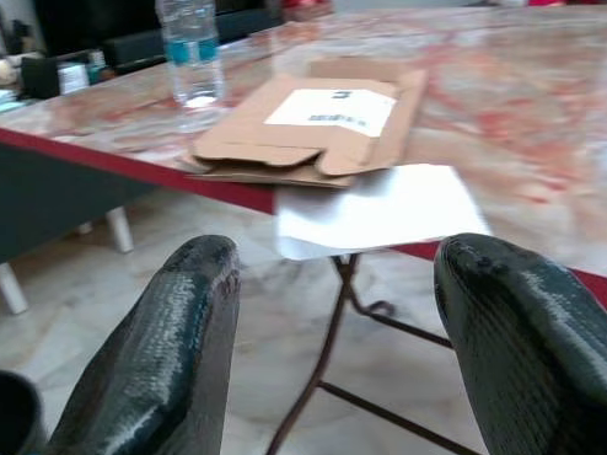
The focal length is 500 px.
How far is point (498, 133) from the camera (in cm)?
39.9
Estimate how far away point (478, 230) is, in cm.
28.2
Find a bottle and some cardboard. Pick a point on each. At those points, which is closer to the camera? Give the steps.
Bottle: at (186, 10), depth ≈ 49.8 cm
Cardboard: at (327, 127), depth ≈ 40.3 cm
Depths: 40.3 < 49.8
Closer: cardboard
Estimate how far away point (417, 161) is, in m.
0.367
